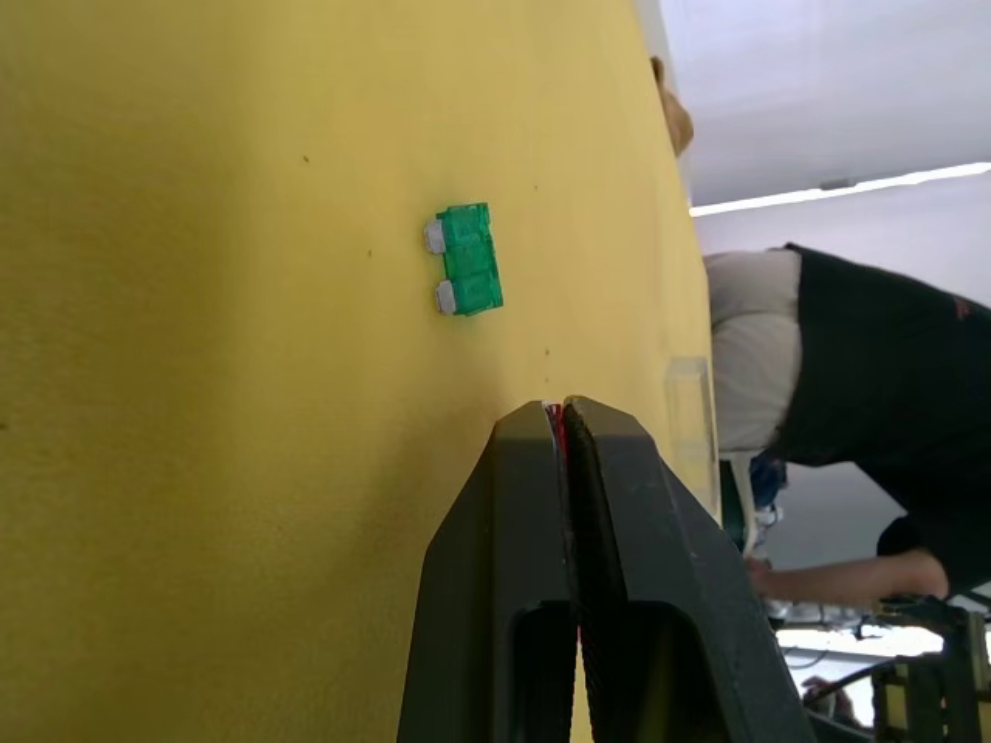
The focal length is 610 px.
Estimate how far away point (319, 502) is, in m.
0.084
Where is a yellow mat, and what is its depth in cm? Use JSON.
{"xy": [234, 387], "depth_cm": 7.4}
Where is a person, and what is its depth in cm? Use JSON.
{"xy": [846, 387], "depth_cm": 89.7}
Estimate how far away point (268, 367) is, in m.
0.079
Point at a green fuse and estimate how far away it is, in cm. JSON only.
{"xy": [466, 259], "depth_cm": 11.9}
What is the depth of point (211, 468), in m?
0.070
